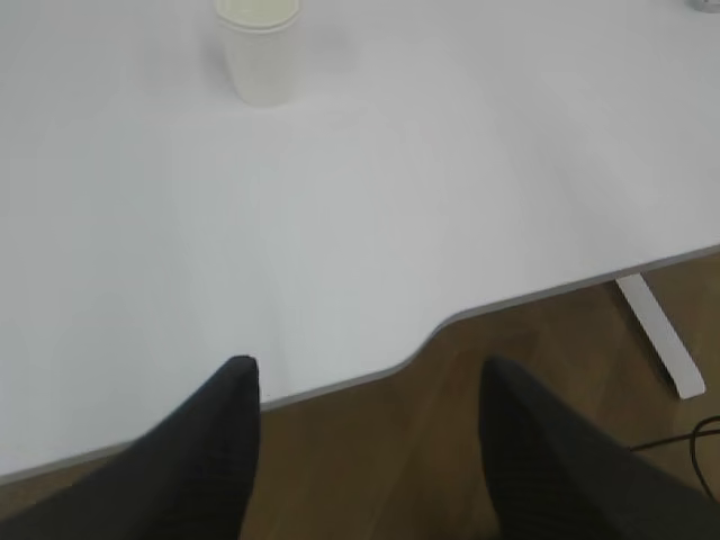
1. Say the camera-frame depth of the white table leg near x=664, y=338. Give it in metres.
1.158 m or so.
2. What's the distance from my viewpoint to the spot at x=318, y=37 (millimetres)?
The camera is 517 mm from the spot at x=318, y=37.
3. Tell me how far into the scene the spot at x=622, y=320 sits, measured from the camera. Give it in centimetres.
It's about 118.3 cm away.
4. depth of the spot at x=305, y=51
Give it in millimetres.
Depth: 507 mm.
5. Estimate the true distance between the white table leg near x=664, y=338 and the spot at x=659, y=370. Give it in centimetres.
Best guess: 7.1 cm.
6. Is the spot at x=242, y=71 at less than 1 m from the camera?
Yep
